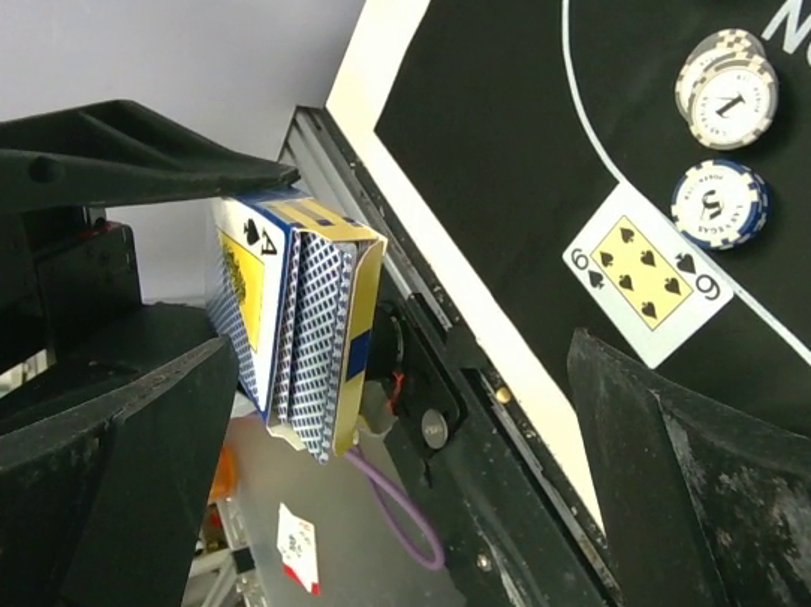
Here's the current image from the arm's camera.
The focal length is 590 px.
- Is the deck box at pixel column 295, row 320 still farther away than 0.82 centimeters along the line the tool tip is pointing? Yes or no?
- yes
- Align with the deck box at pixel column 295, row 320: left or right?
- left
